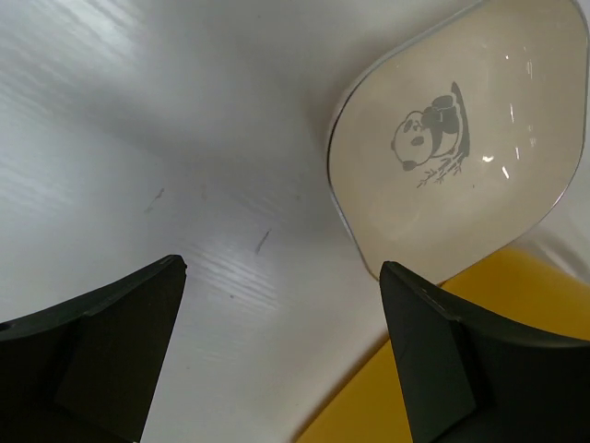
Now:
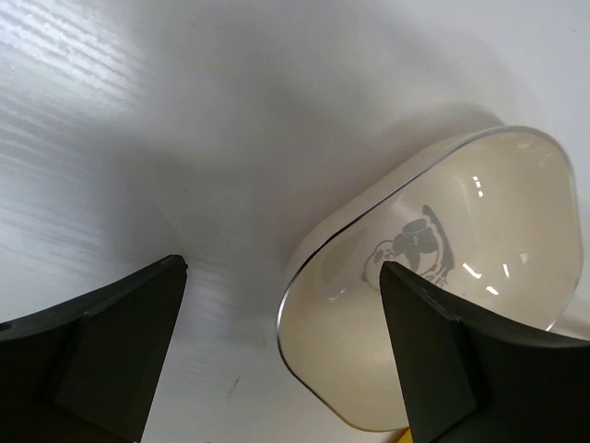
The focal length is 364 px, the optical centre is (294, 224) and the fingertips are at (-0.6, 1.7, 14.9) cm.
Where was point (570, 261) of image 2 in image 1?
[572, 143]
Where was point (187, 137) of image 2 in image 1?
out of view
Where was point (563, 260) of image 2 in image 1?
[567, 142]
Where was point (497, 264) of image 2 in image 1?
[509, 147]
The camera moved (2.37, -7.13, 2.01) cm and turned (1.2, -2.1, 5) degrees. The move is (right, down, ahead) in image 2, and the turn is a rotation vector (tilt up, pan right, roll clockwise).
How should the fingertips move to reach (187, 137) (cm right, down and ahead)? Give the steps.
Same point in image 1: out of view, so can't triangulate
Estimated depth ≈ 13.0 cm
Right of the camera = (x − centre x) × depth ÷ focal length = (187 − 294) × 13.0 ÷ 364 = -3.8 cm
Down from the camera = (y − centre y) × depth ÷ focal length = (137 − 224) × 13.0 ÷ 364 = -3.1 cm
Offset = (right, down, depth) − fingertips = (-3.8, -3.1, 13.0) − (-0.6, 1.7, 14.9) = (-3.2, -4.8, -1.9) cm
Between the fingers? no
